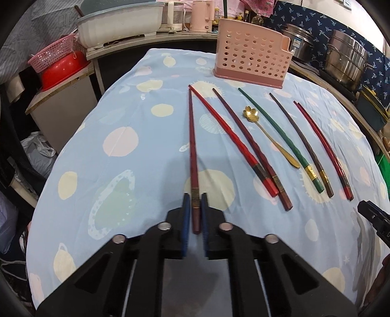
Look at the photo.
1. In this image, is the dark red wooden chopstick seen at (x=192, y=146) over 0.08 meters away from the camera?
yes
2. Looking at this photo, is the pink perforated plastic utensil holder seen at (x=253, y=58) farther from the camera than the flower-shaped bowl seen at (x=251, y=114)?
yes
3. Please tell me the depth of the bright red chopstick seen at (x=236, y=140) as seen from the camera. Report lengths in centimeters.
17.6 centimeters
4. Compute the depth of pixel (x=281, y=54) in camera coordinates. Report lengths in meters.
0.239 meters
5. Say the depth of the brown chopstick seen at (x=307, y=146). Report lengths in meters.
0.181 meters
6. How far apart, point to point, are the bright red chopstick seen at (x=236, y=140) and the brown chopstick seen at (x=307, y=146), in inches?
4.8 inches
